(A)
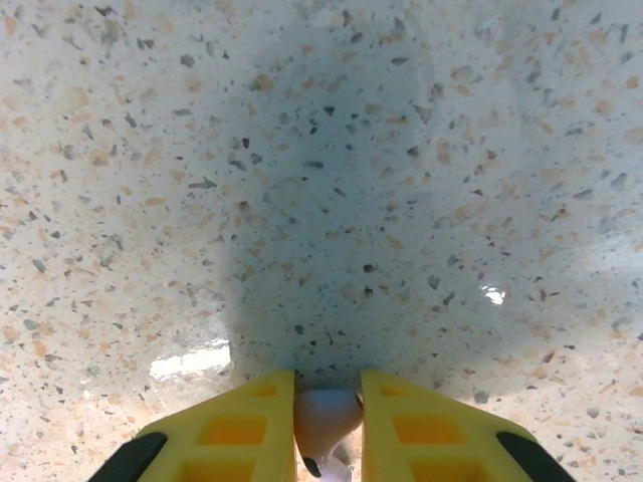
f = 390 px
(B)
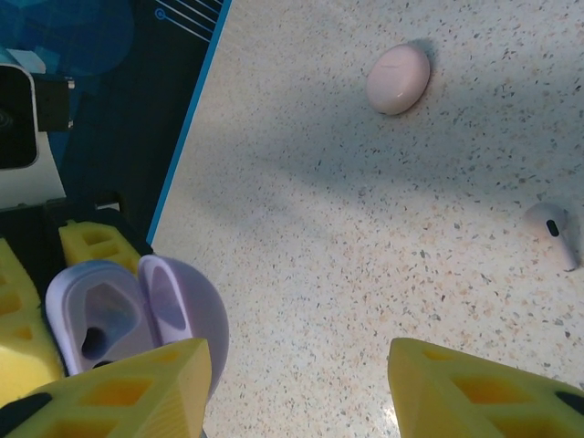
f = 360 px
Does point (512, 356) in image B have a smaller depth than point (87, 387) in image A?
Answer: no
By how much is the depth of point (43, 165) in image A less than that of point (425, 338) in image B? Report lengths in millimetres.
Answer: 129
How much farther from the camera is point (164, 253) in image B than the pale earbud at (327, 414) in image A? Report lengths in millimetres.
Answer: 498
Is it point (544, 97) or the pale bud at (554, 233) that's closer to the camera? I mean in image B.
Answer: pale bud at (554, 233)
